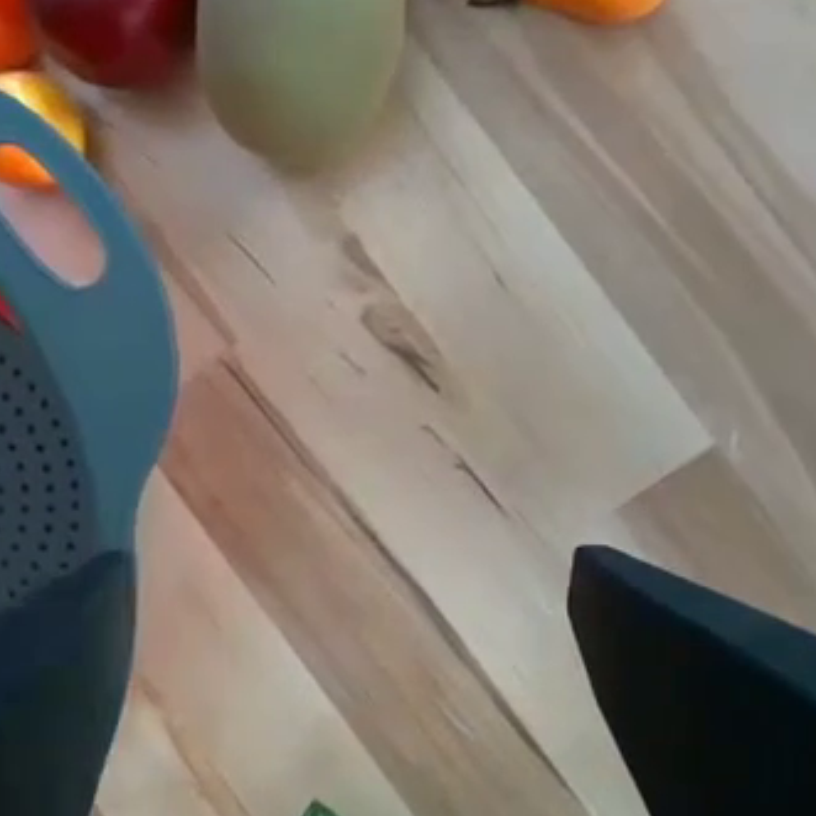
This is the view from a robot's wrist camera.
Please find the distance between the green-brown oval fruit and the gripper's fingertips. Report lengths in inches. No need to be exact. Around 5 inches to the green-brown oval fruit.
